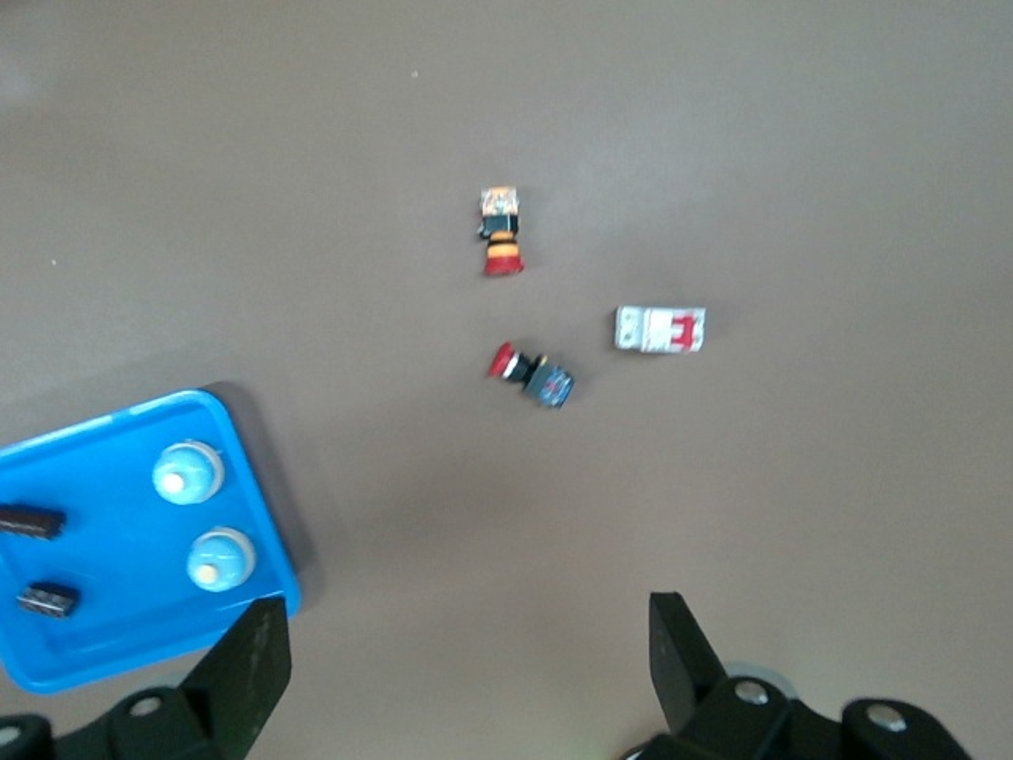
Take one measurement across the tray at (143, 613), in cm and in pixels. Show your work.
True span ≈ 26.3 cm
Edges: (85, 423), (161, 659)
Span in the image = √((161 − 85)² + (659 − 423)²) = 248 px
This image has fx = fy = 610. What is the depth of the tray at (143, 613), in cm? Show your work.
Depth = focal length × true span / span in the image = 610 × 26.3 / 248 = 64.7 cm
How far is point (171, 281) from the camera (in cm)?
61.1
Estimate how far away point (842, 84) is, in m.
0.570
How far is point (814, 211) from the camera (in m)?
0.590
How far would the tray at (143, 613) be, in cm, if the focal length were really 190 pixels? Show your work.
Depth = focal length × true span / span in the image = 190 × 26.3 / 248 = 20.1 cm
